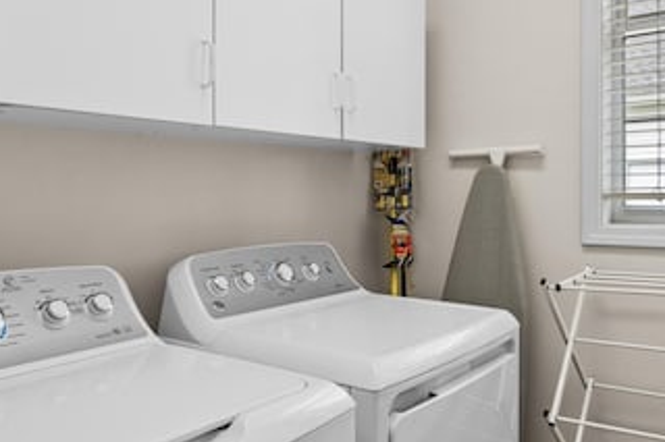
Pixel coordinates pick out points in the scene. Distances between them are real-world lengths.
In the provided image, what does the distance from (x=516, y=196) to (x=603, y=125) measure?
0.37m

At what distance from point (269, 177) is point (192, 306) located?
2.08 feet

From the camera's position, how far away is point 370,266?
96.1 inches

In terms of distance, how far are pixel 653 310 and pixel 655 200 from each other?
335mm

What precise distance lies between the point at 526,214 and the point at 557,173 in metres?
0.18

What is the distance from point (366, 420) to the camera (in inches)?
47.2

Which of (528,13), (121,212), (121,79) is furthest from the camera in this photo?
(528,13)

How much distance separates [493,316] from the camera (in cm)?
160

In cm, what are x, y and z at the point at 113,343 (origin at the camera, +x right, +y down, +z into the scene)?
(-44, 25, 133)

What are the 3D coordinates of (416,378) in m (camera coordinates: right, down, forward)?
(0.17, 0.32, 1.28)

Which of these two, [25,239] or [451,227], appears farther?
[451,227]

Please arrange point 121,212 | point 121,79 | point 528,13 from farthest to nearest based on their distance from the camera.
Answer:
point 528,13, point 121,212, point 121,79

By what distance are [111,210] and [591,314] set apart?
4.73 feet

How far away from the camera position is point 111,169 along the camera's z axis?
65.1 inches

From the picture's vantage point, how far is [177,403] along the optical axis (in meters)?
1.02

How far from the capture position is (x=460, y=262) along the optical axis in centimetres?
212

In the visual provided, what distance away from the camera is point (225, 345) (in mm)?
1451

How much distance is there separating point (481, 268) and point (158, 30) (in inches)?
49.7

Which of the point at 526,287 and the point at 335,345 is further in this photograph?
the point at 526,287

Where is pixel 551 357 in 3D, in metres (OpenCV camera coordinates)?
(0.73, 0.45, 2.04)

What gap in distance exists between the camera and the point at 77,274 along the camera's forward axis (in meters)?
1.39

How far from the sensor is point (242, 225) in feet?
6.50
